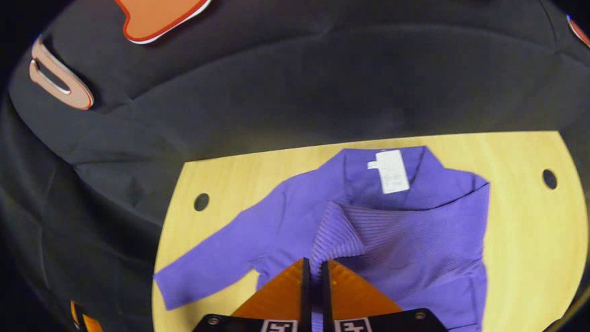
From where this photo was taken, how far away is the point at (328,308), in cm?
The point at (328,308) sits about 7.8 cm away.
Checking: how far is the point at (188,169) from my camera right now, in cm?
Depth: 57.9 cm.
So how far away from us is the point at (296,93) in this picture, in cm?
Roughly 26.6 cm.
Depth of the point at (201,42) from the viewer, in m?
Maybe 0.165 m.
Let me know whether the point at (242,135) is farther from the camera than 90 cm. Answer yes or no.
no
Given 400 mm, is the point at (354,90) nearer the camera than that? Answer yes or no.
yes
